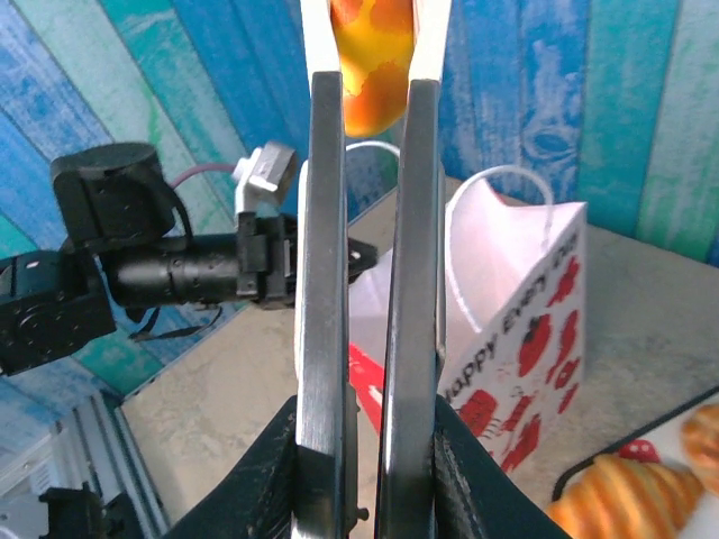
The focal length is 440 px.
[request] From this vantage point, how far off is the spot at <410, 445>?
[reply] Roughly 7.2 cm.
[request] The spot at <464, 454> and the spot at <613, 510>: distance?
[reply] Around 40.5 cm.
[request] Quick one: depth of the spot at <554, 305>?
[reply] Looks like 36.1 cm.
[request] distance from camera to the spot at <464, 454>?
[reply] About 6.6 cm.
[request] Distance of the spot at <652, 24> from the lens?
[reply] Depth: 47.6 cm.
